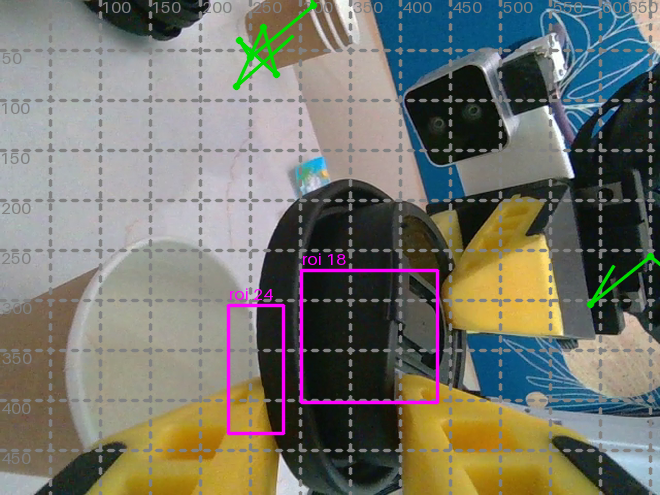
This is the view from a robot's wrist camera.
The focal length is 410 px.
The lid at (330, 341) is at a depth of 8.6 centimetres.
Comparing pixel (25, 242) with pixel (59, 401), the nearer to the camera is pixel (59, 401).
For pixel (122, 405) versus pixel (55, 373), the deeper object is pixel (122, 405).
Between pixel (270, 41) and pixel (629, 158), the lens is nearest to pixel (629, 158).
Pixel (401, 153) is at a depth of 65.4 centimetres.
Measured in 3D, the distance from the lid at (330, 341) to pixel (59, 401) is 7.8 centimetres.
